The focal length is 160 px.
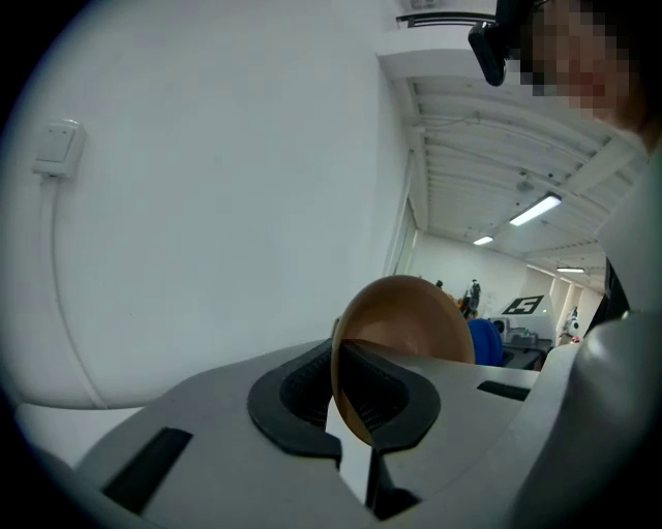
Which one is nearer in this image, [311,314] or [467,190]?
[311,314]

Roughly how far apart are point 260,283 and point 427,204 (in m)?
3.902

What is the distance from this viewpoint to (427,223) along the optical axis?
4.707 m

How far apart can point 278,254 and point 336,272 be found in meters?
0.401

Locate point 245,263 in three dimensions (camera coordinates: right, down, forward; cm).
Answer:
(-24.3, 0.3, 39.6)

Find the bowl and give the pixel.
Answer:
[409, 321]

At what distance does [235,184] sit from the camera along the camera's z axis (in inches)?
12.26

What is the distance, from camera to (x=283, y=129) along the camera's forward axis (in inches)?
13.85

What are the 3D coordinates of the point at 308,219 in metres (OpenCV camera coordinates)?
(-0.092, -0.157, 0.548)

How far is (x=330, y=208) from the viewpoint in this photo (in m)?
0.632

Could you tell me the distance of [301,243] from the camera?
21.90 inches

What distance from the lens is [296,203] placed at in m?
0.481

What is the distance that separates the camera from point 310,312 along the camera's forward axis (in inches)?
28.64

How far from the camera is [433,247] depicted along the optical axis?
4.989 m

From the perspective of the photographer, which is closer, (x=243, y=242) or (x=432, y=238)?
(x=243, y=242)

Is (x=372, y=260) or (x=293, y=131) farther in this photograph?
(x=372, y=260)

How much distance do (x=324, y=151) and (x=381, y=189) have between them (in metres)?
0.673

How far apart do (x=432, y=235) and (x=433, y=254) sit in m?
0.725
